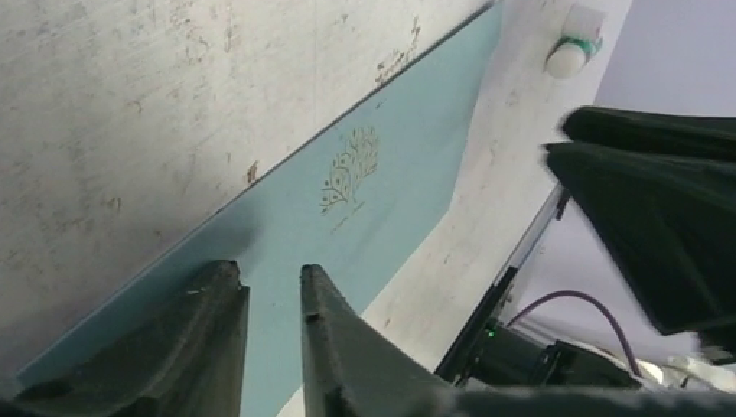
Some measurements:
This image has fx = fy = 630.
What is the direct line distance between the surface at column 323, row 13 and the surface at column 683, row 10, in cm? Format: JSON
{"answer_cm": 65.2}
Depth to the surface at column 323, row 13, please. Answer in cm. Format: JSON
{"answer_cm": 14.3}
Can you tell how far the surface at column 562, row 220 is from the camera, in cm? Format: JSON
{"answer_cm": 90.1}
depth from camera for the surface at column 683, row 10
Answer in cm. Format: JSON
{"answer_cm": 68.2}
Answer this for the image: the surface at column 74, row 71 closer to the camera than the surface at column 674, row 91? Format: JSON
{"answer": true}
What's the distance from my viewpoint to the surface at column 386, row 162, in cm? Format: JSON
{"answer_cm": 21.8}
